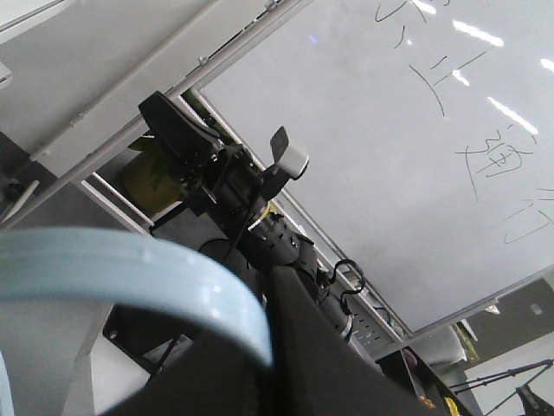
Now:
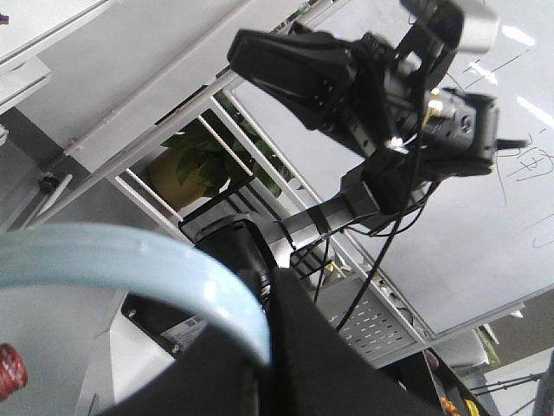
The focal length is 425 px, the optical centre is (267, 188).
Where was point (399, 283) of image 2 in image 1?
[375, 283]
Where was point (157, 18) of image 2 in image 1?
[124, 18]
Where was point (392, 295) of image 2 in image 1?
[369, 294]
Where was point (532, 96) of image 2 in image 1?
[500, 93]
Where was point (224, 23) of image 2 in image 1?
[193, 22]
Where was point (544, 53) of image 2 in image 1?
[509, 49]
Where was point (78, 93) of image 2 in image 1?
[43, 95]
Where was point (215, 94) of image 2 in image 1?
[182, 94]
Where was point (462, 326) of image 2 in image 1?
[438, 323]
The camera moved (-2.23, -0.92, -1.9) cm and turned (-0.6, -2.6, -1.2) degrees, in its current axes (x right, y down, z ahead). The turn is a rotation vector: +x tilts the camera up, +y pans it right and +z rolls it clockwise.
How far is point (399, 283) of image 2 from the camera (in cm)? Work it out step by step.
In image 1: (375, 283)
Lens distortion: small
With the camera's turn undone = (375, 283) rotated by (0.6, 2.6, 1.2) degrees = (394, 282)
Shift in x = 394 - 399 = -5 px, too small to triangulate
Depth by eye ≈ 140.8 cm
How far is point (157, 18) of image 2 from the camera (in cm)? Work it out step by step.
In image 1: (124, 18)
Lens distortion: small
With the camera's turn undone = (124, 18) rotated by (0.6, 2.6, 1.2) degrees = (148, 12)
Shift in x = 148 - 157 = -9 px, too small to triangulate
Depth by eye ≈ 129.8 cm
